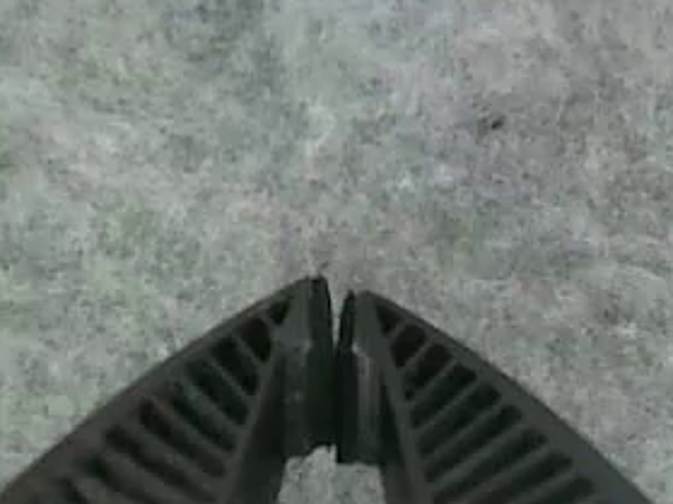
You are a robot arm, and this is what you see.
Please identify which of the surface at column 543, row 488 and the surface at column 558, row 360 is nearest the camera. The surface at column 543, row 488.
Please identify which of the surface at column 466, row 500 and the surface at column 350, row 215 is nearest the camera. The surface at column 466, row 500.
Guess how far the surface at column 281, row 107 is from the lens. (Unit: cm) Around 16.0 centimeters.
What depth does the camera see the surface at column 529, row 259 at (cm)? Around 16.8 centimeters.
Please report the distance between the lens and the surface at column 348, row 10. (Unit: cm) Around 16.3 centimeters.
